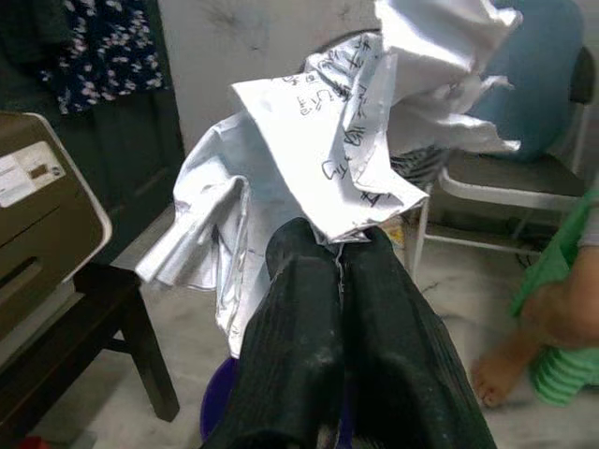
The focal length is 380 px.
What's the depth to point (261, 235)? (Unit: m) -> 0.115 m, roughly.
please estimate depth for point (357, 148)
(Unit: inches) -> The camera is 3.6 in from point (357, 148).
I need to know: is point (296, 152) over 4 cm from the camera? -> Yes
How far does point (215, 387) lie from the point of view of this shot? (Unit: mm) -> Estimated at 615 mm.
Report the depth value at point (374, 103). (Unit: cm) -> 8.8 cm from the camera.
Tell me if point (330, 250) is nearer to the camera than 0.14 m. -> Yes
